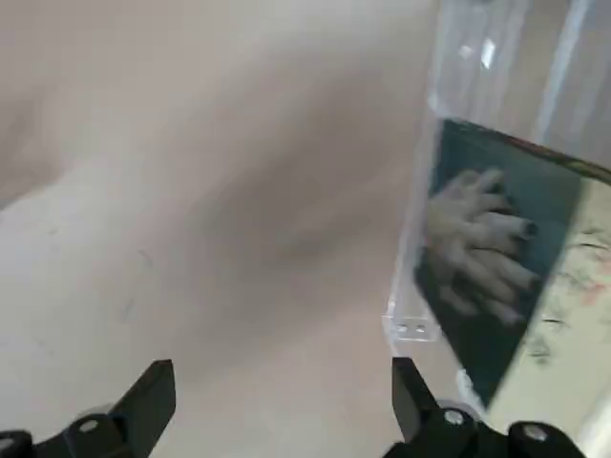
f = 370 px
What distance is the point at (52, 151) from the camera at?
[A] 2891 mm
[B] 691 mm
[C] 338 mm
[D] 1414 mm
[C]
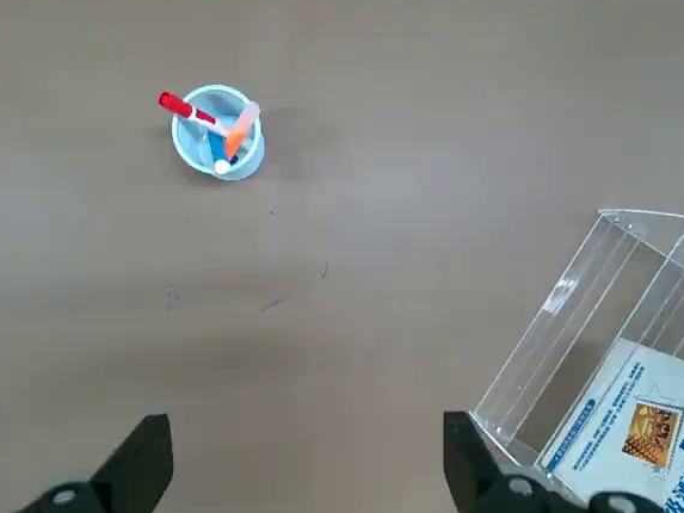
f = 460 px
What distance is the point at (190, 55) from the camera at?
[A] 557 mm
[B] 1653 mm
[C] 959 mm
[A]
